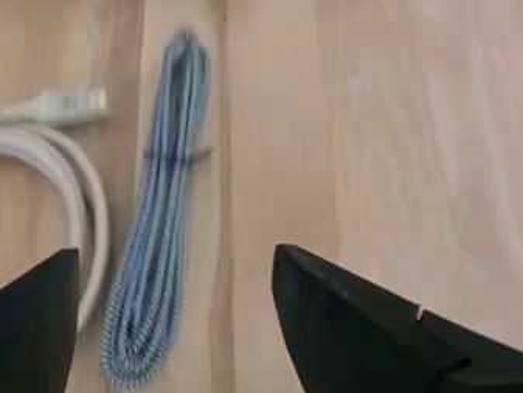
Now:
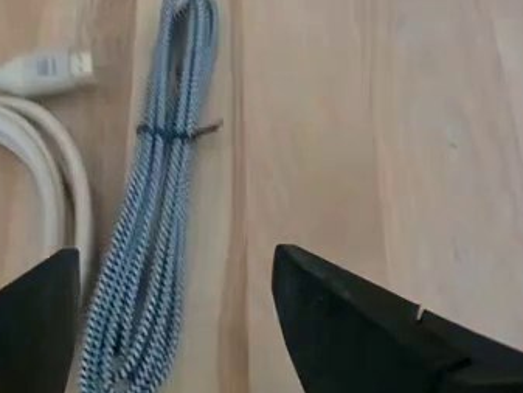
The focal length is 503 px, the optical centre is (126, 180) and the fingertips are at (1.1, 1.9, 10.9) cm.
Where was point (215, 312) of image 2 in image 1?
[207, 302]
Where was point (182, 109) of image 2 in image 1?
[181, 139]
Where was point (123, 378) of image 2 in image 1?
[135, 352]
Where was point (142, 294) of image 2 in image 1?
[150, 286]
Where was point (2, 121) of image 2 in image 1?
[32, 146]
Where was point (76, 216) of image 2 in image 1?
[96, 225]
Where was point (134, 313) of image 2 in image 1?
[143, 300]
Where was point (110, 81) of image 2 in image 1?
[121, 114]
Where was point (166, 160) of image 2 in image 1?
[168, 180]
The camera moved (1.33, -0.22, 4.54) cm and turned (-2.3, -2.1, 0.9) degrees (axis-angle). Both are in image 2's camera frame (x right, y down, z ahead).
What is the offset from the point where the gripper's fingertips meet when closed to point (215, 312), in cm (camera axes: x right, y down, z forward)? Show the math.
Match in image 1: (207, 302)
Lens distortion: small
Corrected for the turn = (207, 302) rotated by (2.3, 2.1, -0.9) degrees = (227, 280)
Parallax in y = 280 - 312 = -32 px
Pixels from centre = 280 - 180 = 100 px
Depth = (focal length * move down - pixels from centre * move ahead) / parallax = (503 * (-0.22) - 100 * 4.54) / (-32) = (-110.66 - 454) / (-32) = -564.66 / (-32) = 17.6 cm
Right of the camera = (x - centre x) * depth / focal length = (215 - 126) * 17.6 / 503 = 3.1 cm
Down from the camera = (y - centre y) * depth / focal length = (312 - 180) * 17.6 / 503 = 4.6 cm
From the fingertips = (right, down, depth) - fingertips = (3.1, 4.6, 17.6) - (1.1, 1.9, 10.9) = (2.0, 2.7, 6.7) cm
Is that point where the fingertips would close? no
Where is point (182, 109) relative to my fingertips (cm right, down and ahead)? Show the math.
Match in image 1: (181, 139)
Lens distortion: small
Corrected for the turn = (181, 139) rotated by (2.3, 2.1, -0.9) degrees = (199, 117)
Parallax in x = 199 - 182 = 17 px
Pixels from centre = 199 - 126 = 73 px
Depth = (focal length * move right - pixels from centre * move ahead) / parallax = (503 * 1.33 - 73 * 4.54) / 17 = (668.99 - 331.42) / 17 = 337.57 / 17 = 19.9 cm
Right of the camera = (x - centre x) * depth / focal length = (182 - 126) * 19.9 / 503 = 2.2 cm
Down from the camera = (y - centre y) * depth / focal length = (109 - 180) * 19.9 / 503 = -2.8 cm
From the fingertips = (right, down, depth) - fingertips = (2.2, -2.8, 19.9) - (1.1, 1.9, 10.9) = (1.1, -4.7, 9.0) cm
Is that point where the fingertips would close? no
